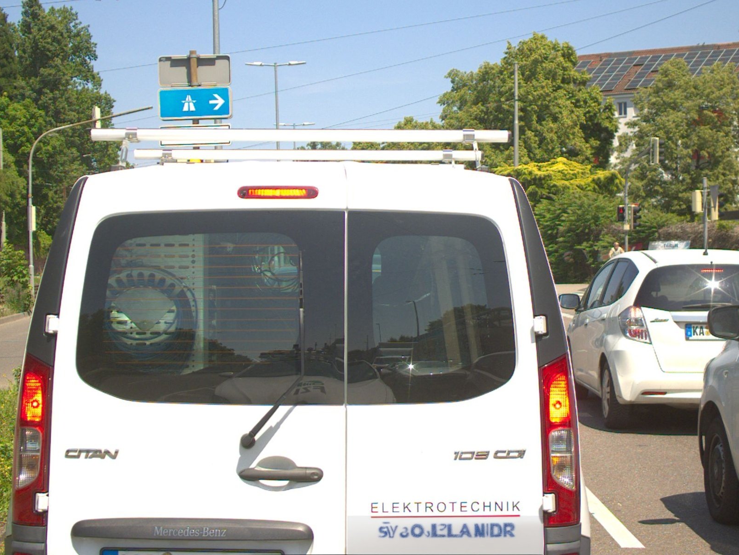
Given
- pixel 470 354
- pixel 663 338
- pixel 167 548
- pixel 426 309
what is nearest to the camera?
pixel 167 548

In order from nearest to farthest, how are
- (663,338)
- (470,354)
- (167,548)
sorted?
1. (167,548)
2. (470,354)
3. (663,338)

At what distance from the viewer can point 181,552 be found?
14.3 feet

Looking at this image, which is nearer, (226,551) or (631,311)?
(226,551)

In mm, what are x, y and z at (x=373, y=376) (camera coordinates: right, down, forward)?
(11, 272, 4369)

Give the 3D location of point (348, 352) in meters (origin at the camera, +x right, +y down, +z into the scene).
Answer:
(-0.06, 0.21, 4.38)

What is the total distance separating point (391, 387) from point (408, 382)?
66 millimetres

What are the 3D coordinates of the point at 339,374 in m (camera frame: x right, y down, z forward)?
(-0.08, 0.27, 4.41)

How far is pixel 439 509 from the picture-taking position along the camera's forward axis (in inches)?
174

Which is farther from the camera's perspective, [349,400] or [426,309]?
[426,309]

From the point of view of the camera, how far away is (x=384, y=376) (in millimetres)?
4410

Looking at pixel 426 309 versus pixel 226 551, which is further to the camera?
pixel 426 309

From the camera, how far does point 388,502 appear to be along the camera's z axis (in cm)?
440

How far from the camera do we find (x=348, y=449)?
445 centimetres

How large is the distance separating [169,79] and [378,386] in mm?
22258

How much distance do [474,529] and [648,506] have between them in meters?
5.26

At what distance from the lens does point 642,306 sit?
42.7 ft

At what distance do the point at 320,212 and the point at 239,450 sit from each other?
70 centimetres

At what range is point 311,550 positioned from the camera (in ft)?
14.5

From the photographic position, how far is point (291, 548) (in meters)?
4.42

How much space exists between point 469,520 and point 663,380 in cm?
862

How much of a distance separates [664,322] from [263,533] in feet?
29.1

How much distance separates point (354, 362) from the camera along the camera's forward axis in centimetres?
444
